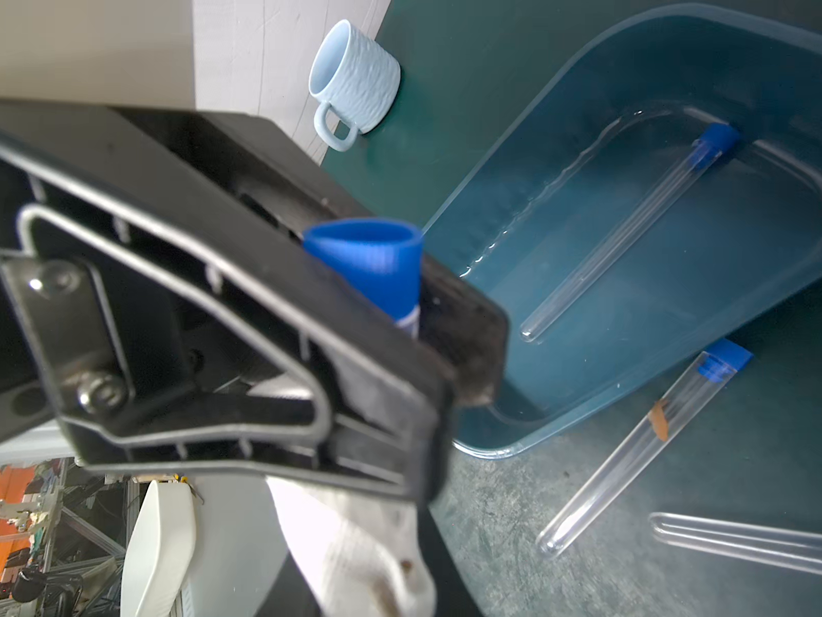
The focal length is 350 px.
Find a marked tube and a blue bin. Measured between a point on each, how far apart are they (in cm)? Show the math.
Marked tube: at (637, 453), depth ≈ 20.2 cm
Blue bin: at (529, 160), depth ≈ 25.3 cm
Difference in the image plane ≈ 18.4 cm
Depth difference = 25.3 - 20.2 = 5.1 cm
Straight-line distance = sqrt(difference in the image plane^2 + depth difference^2) = sqrt(18.4^2 + 5.1^2) = 19.1 cm
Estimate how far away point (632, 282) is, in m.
0.221
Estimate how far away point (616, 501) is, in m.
0.205
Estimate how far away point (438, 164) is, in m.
0.378
